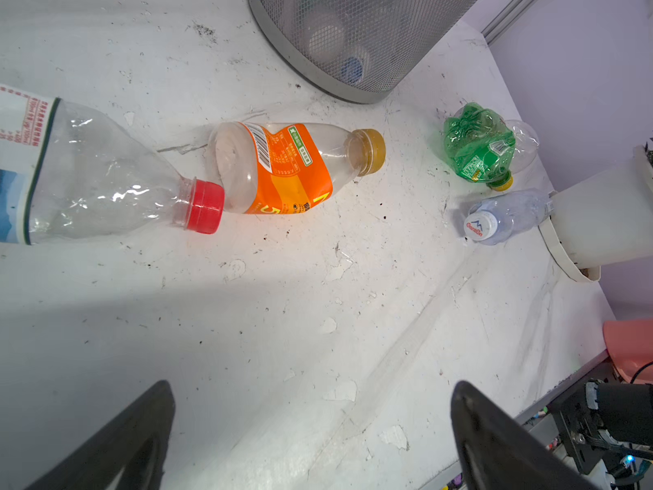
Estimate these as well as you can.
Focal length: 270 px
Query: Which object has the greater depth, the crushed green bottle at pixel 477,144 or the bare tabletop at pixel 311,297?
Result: The crushed green bottle.
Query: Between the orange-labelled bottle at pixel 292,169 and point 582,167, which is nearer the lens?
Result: The orange-labelled bottle at pixel 292,169.
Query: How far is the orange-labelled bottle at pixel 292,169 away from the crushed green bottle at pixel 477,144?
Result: 277 millimetres.
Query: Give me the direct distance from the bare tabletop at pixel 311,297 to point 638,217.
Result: 493 millimetres.
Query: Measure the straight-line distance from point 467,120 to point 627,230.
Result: 297 millimetres.
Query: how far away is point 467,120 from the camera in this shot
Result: 355 millimetres.
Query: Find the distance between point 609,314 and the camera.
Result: 532 millimetres.
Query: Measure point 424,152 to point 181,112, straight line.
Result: 305 millimetres.
